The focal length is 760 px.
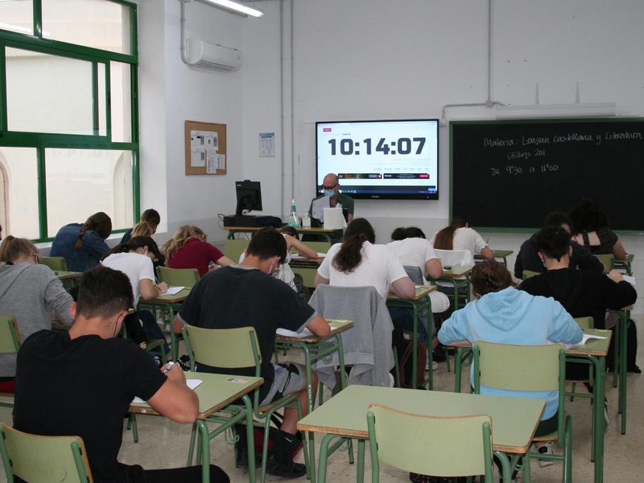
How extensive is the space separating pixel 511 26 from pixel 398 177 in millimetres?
2138

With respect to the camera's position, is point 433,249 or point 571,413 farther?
point 433,249

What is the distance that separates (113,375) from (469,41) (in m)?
7.37

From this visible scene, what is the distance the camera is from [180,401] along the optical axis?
2325mm

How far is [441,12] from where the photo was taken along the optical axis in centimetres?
879

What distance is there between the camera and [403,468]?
224 cm

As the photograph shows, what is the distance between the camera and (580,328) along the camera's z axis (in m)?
3.65

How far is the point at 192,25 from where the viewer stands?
8782 mm

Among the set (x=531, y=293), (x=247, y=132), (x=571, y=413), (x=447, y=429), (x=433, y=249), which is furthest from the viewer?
(x=247, y=132)

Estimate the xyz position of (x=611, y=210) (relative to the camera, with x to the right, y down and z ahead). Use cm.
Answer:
(317, -34, 824)

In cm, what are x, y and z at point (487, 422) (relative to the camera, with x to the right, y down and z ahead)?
(46, 50, 209)

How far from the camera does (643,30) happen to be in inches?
314

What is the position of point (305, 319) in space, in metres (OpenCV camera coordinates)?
(-0.08, 0.37, 3.56)

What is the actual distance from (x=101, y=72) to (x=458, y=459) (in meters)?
7.04

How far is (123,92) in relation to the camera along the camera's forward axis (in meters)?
8.46

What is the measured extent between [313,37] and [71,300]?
6.13 metres

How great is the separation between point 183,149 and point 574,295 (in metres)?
5.72

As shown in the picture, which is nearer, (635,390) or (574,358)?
(574,358)

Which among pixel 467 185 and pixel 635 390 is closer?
pixel 635 390

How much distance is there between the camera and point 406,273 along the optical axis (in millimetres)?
4822

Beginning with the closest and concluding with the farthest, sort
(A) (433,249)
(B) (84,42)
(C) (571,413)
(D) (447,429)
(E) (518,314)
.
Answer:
(D) (447,429) < (E) (518,314) < (C) (571,413) < (A) (433,249) < (B) (84,42)

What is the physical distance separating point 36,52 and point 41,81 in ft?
0.89

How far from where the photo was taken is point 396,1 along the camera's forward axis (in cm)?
902
